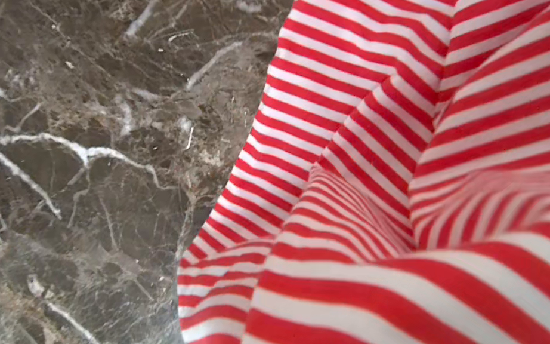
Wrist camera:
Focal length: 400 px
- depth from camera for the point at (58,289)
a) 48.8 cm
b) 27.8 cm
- b) 27.8 cm
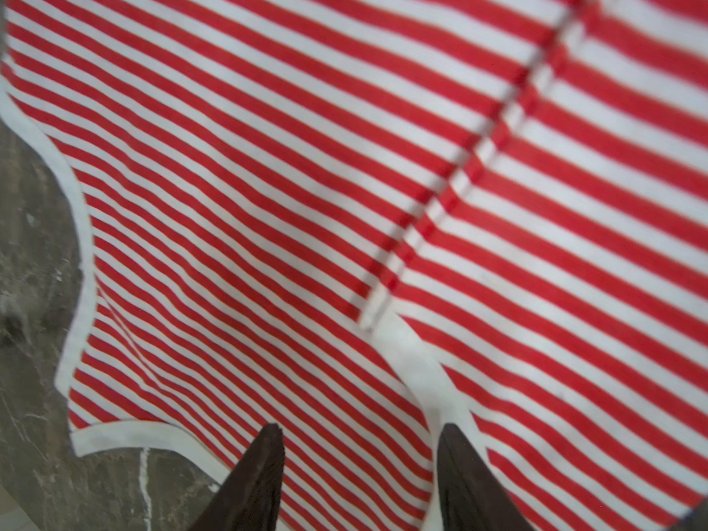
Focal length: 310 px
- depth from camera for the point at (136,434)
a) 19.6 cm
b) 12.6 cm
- a) 19.6 cm
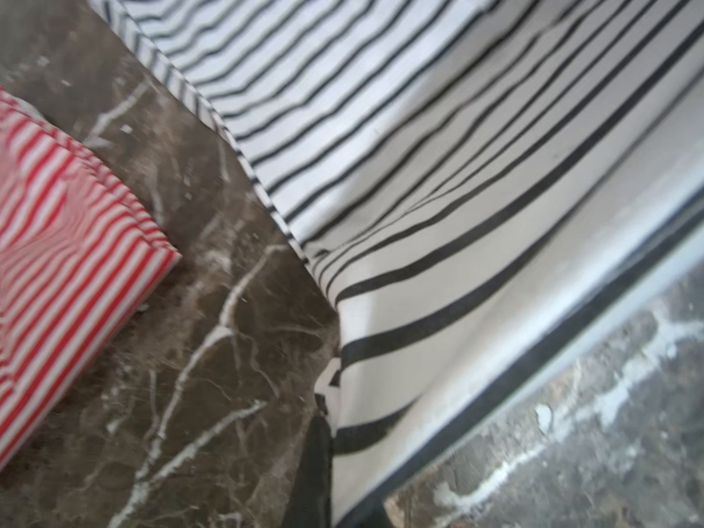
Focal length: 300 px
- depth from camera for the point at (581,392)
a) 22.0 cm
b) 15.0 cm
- b) 15.0 cm
